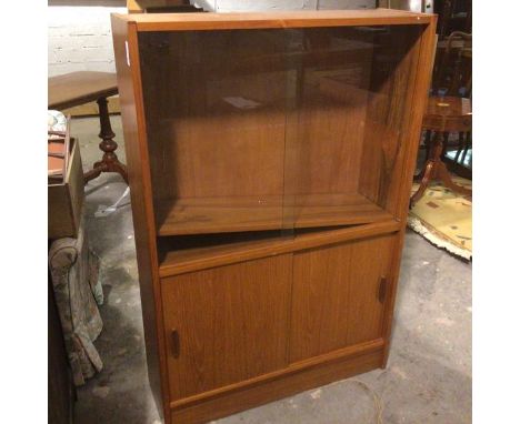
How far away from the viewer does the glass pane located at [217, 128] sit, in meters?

1.949m.

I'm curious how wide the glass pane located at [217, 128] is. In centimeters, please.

35.9cm.

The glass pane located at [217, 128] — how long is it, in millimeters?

530mm.

